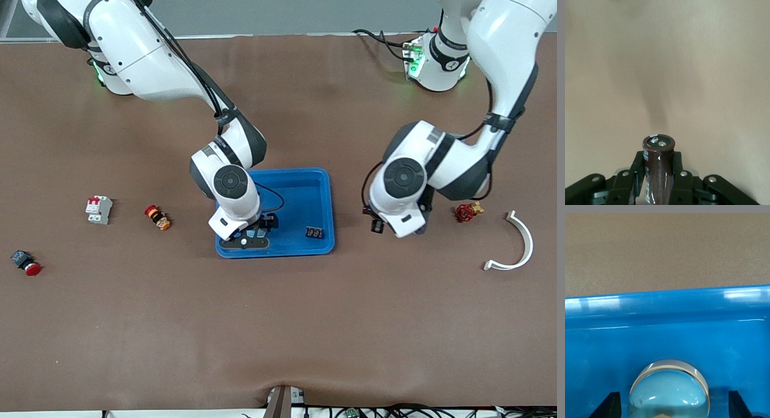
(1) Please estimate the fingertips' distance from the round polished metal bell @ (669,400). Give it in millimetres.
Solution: 47
